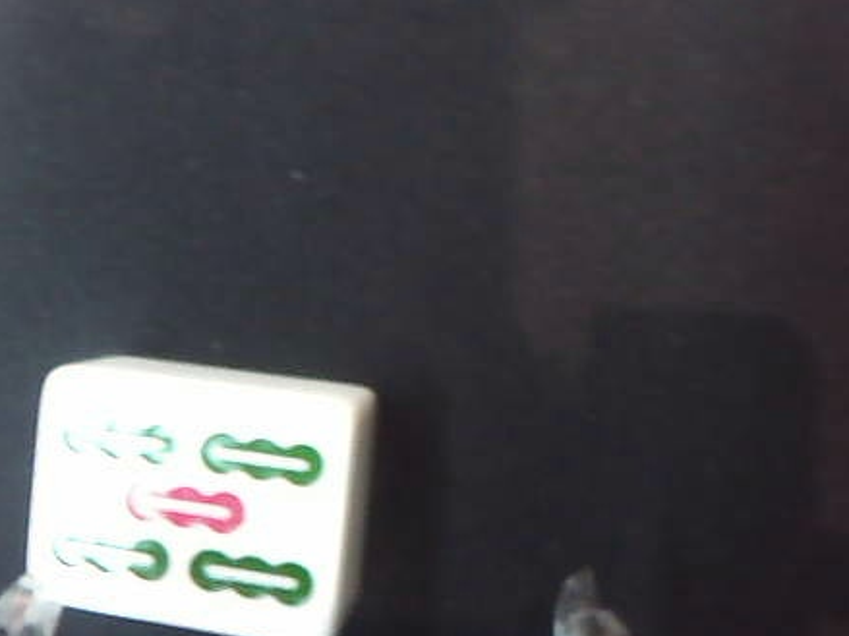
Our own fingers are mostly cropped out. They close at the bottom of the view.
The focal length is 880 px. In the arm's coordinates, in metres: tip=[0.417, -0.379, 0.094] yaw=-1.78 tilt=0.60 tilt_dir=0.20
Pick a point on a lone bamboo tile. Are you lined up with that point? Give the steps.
Lone bamboo tile: pixel (205, 501)
Spot straight below the gripper: (369, 550)
Error right in the image ≈ -0.022 m
Error up in the image ≈ 0.007 m
Image right, in the arm's axes = (cos(yaw), sin(yaw)) = (cos(-1.78), sin(-1.78)) = (-0.208, -0.978)
Image up, in the arm's axes = (-sin(yaw), cos(yaw)) = (0.978, -0.208)
Move = error right × image right + error up × image up = -0.022 × (-0.208, -0.978) + 0.007 × (0.978, -0.208) = (0.011, 0.020) m
New position = tip + move = (0.417, -0.379) + (0.011, 0.020) = (0.428, -0.359) m
Length of the move = √(0.011² + 0.020²) = 0.023 m
Lined up (within 0.02 m)? 0.023 ≥ 0.02, so no
